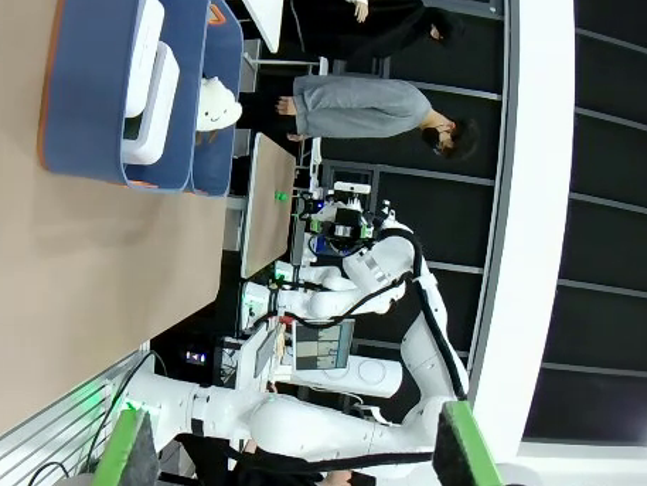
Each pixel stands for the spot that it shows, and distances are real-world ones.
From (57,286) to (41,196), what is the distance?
4.04 inches

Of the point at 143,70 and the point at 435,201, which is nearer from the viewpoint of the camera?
the point at 143,70

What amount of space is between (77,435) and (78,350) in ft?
1.23

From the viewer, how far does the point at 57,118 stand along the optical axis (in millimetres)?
423

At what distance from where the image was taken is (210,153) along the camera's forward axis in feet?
2.62

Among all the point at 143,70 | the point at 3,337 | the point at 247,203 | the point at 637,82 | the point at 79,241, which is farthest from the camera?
the point at 637,82

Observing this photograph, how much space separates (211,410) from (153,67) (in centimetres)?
72.7

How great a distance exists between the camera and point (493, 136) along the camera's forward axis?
4.34m

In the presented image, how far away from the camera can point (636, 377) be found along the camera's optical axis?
4.21 meters

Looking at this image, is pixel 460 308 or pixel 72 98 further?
pixel 460 308

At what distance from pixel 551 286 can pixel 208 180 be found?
13.252ft

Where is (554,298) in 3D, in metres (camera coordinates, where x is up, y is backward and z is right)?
(-0.460, -4.240, 2.057)

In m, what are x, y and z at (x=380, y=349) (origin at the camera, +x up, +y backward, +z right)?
(-1.002, -4.800, 0.548)

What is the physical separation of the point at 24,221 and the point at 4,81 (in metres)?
0.13

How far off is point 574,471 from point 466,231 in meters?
2.43

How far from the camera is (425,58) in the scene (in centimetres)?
434.1

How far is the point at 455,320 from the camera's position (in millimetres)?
4513

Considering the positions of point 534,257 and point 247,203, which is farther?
point 534,257

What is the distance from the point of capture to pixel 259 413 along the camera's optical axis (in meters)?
0.96

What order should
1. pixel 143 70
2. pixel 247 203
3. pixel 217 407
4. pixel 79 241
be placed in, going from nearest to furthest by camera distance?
pixel 143 70 → pixel 79 241 → pixel 217 407 → pixel 247 203

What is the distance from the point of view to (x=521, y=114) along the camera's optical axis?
13.379 feet

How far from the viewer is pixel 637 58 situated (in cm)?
395.3

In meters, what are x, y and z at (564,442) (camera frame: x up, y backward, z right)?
(-1.865, -4.327, 2.363)
